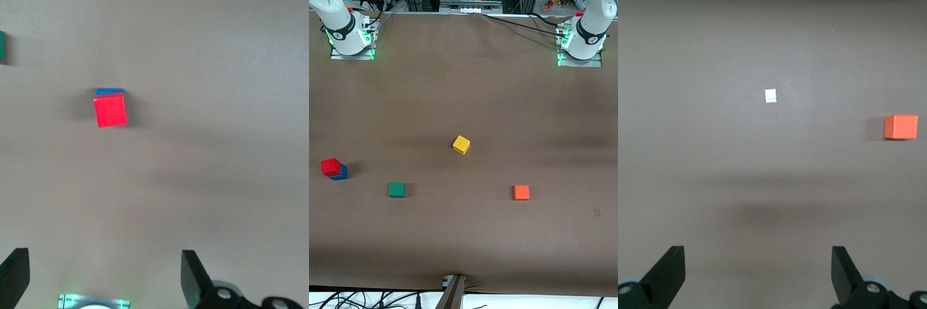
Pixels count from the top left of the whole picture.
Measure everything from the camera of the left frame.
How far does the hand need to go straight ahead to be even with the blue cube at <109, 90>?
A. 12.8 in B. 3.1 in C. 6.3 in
A
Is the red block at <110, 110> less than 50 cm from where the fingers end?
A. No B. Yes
B
